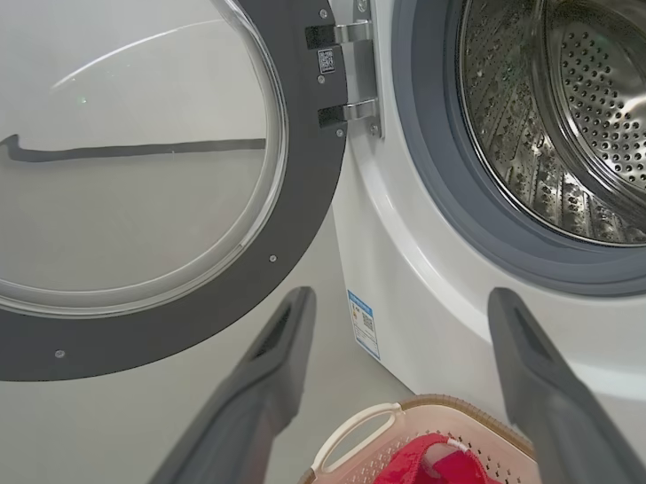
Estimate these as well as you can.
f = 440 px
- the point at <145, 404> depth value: 26in
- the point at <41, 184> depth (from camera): 14in
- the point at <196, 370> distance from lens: 28in
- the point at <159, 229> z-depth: 16in
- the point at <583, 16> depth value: 19in
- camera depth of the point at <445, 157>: 16in
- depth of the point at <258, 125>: 16in
